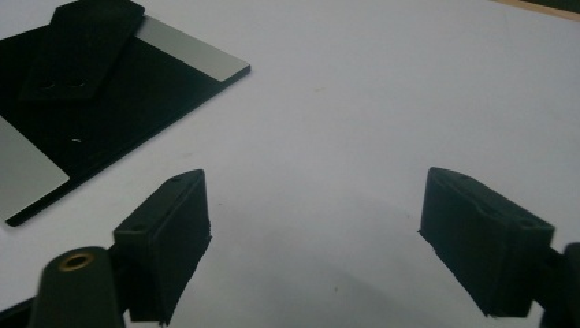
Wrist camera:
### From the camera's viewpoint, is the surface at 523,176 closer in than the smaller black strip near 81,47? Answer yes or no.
yes

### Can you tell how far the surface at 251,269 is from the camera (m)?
It's roughly 0.125 metres from the lens.

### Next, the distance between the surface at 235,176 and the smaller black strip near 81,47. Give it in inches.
Roughly 6.3 inches.

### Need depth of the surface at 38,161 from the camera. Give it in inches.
I'd estimate 6.0 inches.

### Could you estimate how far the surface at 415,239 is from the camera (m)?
The surface at 415,239 sits about 0.139 metres away.

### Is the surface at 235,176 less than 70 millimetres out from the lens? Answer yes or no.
no

